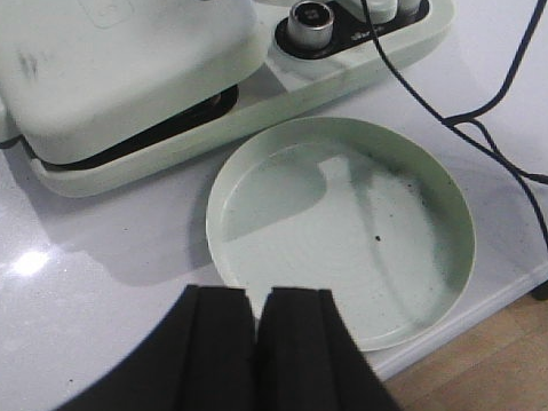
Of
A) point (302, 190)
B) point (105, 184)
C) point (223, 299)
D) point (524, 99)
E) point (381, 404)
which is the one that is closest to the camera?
point (381, 404)

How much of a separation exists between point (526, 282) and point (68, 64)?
33.5cm

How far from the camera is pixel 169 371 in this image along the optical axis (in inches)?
3.27

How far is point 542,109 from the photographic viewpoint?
1.577 ft

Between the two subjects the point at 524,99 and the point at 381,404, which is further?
the point at 524,99

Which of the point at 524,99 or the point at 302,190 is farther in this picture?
the point at 524,99

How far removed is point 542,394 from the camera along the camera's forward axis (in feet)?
3.73

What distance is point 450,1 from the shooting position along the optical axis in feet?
1.50

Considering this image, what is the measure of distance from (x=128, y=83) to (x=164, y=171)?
0.10 metres

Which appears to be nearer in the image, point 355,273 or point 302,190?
point 355,273

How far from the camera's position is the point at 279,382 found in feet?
0.27

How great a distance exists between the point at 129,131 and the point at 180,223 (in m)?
0.09

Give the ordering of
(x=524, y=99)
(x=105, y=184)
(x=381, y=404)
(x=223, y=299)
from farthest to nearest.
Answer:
(x=524, y=99)
(x=105, y=184)
(x=223, y=299)
(x=381, y=404)

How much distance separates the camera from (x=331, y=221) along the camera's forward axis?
15.95 inches

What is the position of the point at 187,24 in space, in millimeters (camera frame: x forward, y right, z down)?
(344, -54, -111)

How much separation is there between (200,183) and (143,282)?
8.7cm

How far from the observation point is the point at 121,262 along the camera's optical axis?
38.2 cm

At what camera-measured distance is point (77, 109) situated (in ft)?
1.05

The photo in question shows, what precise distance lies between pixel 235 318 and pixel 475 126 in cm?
41.3

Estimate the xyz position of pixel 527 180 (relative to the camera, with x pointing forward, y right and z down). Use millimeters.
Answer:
(442, 196, -20)

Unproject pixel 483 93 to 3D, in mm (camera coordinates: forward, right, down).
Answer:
(486, 179, -96)

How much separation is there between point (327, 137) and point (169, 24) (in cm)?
15.4

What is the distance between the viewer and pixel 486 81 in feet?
1.62
